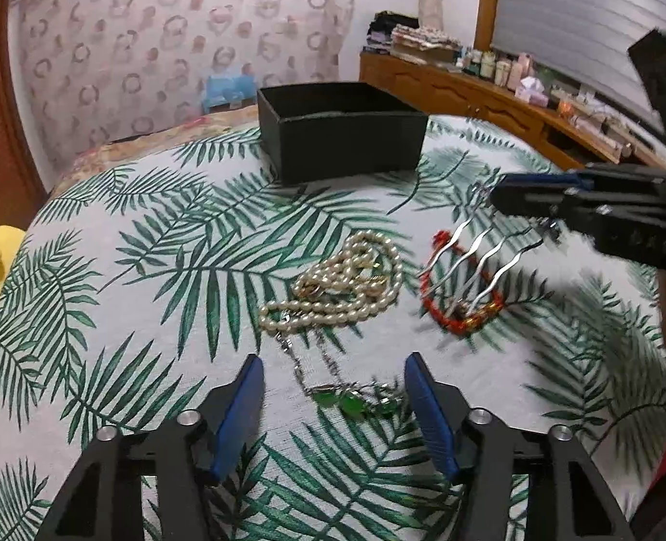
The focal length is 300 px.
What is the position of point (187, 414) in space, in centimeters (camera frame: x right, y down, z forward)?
(-4.2, 4.1, 7.2)

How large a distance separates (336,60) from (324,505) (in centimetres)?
235.3

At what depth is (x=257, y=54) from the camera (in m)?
1.572

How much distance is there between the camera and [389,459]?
10.2cm

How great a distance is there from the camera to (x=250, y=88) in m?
1.673

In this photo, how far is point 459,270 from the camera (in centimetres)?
17.6

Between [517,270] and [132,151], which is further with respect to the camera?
[132,151]

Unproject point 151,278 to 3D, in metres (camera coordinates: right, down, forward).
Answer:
(-0.113, 0.004, 0.161)

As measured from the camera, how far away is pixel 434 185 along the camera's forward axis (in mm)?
245

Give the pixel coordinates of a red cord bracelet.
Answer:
[465,313]

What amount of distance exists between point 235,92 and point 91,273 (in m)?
1.938

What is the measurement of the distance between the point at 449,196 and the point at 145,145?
1.295 m

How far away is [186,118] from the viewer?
1.662 meters

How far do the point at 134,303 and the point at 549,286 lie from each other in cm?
27.3

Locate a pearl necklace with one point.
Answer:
(345, 284)

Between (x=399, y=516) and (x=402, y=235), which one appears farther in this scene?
(x=402, y=235)

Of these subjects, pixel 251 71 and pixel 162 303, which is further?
pixel 251 71

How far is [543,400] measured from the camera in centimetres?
11.7

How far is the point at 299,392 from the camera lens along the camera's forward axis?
122mm
